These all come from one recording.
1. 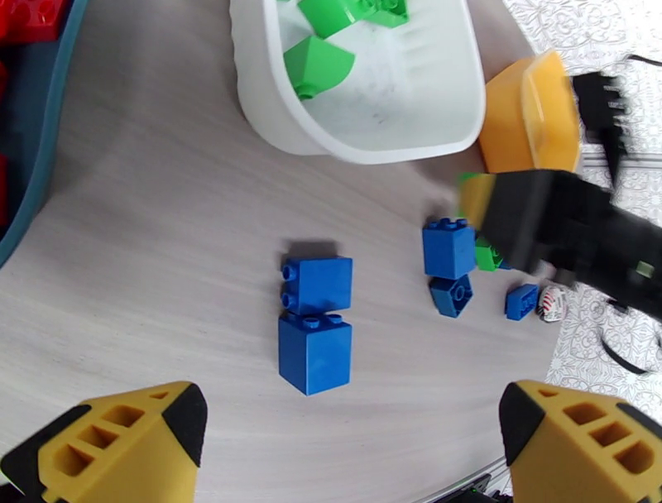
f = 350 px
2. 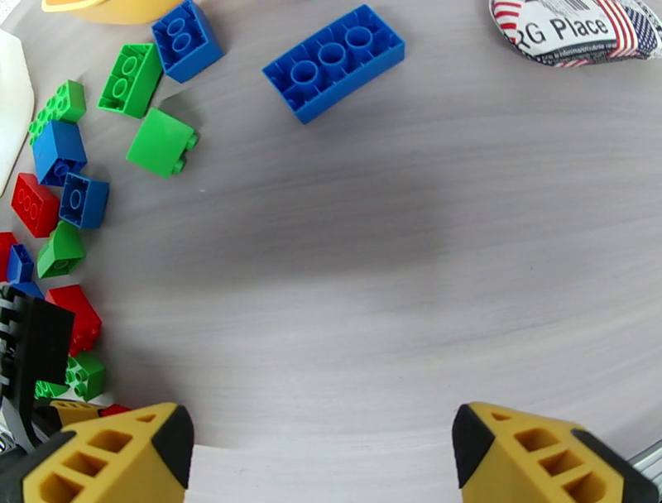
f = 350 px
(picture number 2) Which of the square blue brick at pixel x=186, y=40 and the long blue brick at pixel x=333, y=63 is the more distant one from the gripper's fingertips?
square blue brick
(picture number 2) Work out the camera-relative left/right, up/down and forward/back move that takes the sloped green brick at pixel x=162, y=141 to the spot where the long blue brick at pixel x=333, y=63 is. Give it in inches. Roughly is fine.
right 4; up 1; back 0
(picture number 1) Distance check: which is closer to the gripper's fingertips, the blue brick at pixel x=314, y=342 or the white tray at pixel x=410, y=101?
blue brick
